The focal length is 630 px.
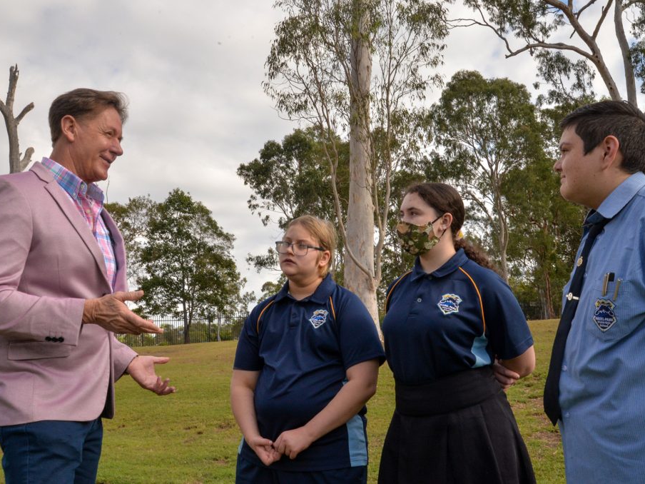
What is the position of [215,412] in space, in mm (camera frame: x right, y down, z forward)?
(-1696, 2707, 10041)

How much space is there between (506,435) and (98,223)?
205 cm

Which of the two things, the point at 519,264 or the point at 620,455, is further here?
the point at 519,264

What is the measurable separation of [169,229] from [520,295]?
81.5ft

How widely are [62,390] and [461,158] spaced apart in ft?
95.6

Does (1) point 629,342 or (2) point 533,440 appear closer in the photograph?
(1) point 629,342

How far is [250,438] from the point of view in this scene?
3025 mm

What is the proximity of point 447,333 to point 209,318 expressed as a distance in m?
30.7

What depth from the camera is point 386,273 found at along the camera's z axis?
1271 inches

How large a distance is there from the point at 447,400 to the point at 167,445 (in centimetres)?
612

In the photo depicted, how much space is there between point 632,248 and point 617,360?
1.22 feet

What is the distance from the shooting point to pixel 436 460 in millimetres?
2783

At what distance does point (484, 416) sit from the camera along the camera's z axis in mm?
2813

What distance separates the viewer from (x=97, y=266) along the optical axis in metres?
2.52

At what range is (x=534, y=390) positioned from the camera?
9651mm

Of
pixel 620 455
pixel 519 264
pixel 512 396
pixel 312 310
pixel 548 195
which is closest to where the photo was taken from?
pixel 620 455

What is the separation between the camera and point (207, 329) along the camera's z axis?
108ft

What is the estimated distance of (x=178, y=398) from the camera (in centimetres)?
1178

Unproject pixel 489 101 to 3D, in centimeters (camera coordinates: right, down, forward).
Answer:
(779, -658, 2917)

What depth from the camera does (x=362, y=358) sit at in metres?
3.02

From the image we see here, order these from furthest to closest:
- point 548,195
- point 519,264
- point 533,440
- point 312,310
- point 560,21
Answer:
point 519,264
point 548,195
point 560,21
point 533,440
point 312,310

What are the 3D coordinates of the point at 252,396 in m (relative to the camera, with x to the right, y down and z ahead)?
(-0.36, 0.79, 3.24)

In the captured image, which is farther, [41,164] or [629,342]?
[41,164]
